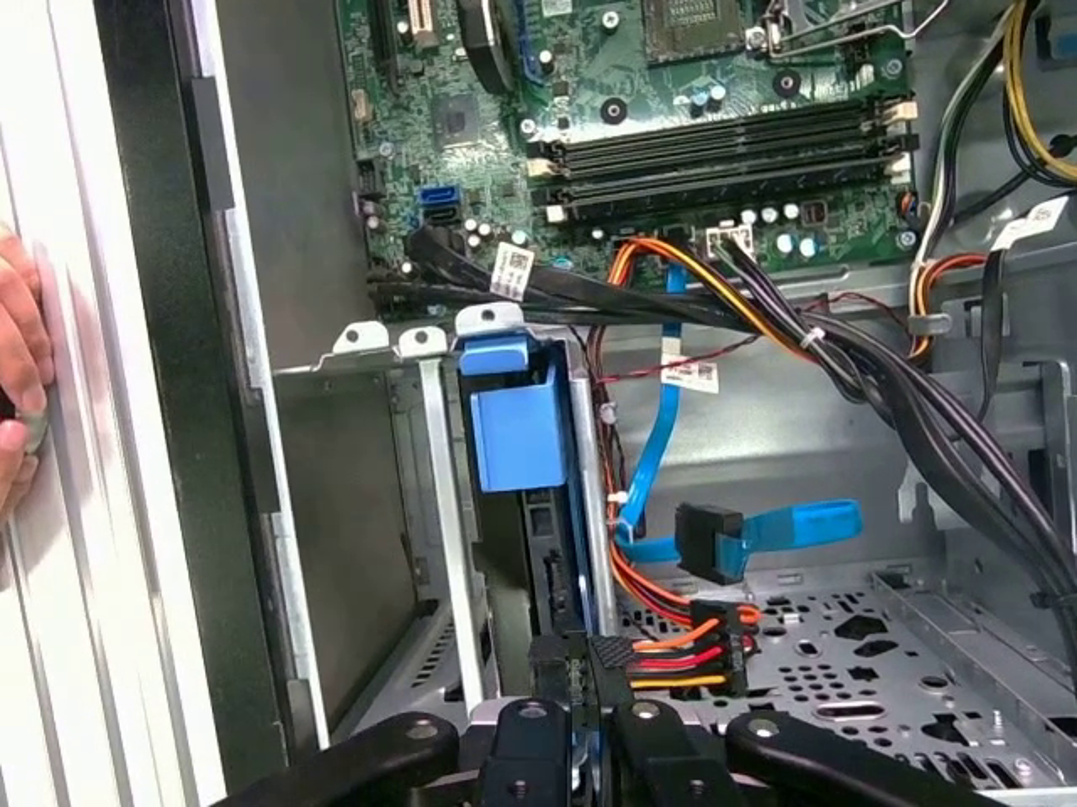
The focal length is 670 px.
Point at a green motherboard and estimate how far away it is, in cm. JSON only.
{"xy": [641, 105], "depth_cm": 29.3}
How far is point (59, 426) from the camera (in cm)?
35.9
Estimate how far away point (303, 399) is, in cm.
22.5
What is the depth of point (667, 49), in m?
0.289
